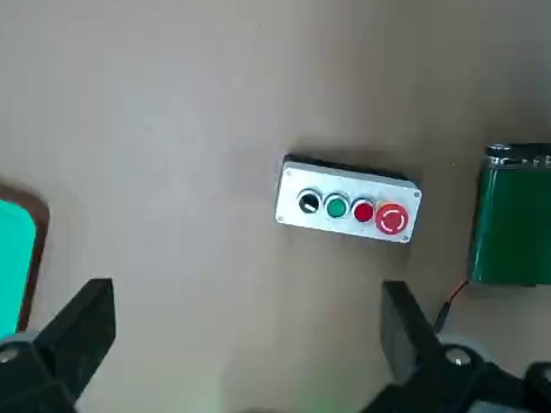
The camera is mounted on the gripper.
the control box located at (349, 202) from gripper fingertips: 16.1 inches.
